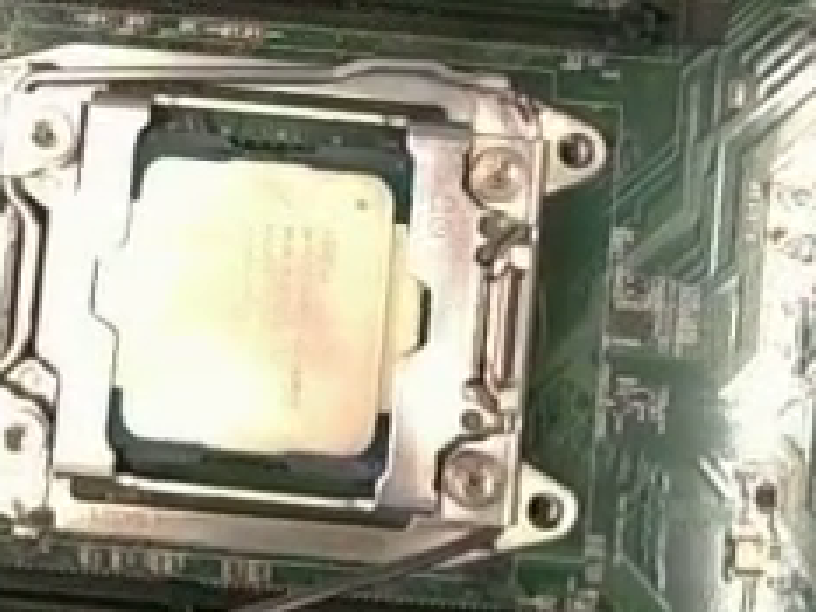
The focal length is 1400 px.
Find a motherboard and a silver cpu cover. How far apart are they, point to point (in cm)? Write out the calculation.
Motherboard: at (33, 190), depth ≈ 21.5 cm
Silver cpu cover: at (257, 323), depth ≈ 20.9 cm
Offset across the image ≈ 4.0 cm
Depth offset = 21.5 − 20.9 = 0.6 cm
Total distance = √(offset across the image² + depth offset²) = √(4.0² + 0.6²) = 4.0 cm
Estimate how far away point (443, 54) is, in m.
0.218
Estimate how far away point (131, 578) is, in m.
0.213
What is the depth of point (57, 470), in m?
0.210
